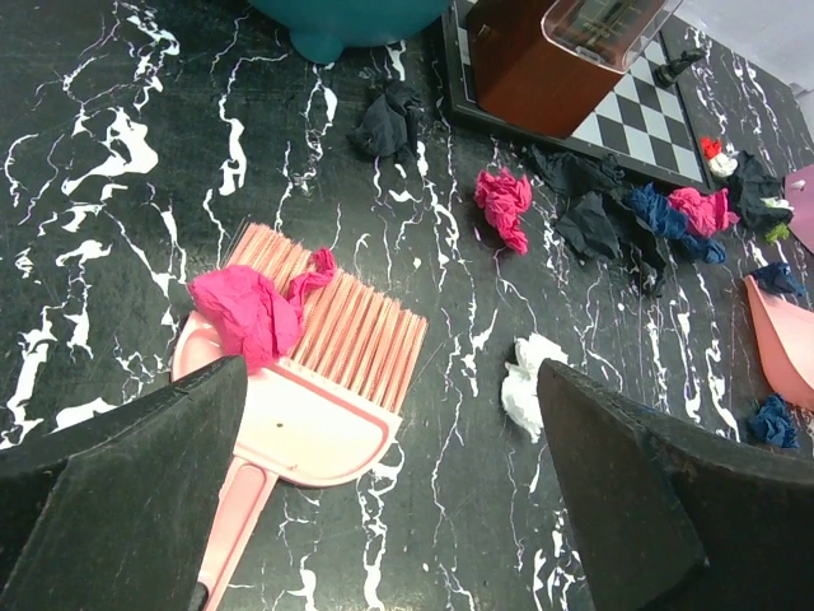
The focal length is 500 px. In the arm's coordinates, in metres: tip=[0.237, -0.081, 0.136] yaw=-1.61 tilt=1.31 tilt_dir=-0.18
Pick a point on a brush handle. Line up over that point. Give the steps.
Brush handle: at (247, 486)
Where the gripper would land: (281, 428)
Gap right in the image ≈ -0.013 m
Gap up in the image ≈ -0.029 m
Image right, in the arm's axes = (cos(yaw), sin(yaw)) = (cos(-1.61), sin(-1.61)) = (-0.039, -0.999)
Image up, in the arm's axes = (-sin(yaw), cos(yaw)) = (0.999, -0.039)
Move = gap right × image right + gap up × image up = -0.013 × (-0.039, -0.999) + (-0.029) × (0.999, -0.039) = (-0.028, 0.014) m
Goal = tip + move = (0.237, -0.081) + (-0.028, 0.014) = (0.209, -0.067) m
Distance to move = √((-0.028)² + 0.014²) = 0.031 m
Lined up to begin with (within 0.02 m)? 0.031 ≥ 0.02, so no
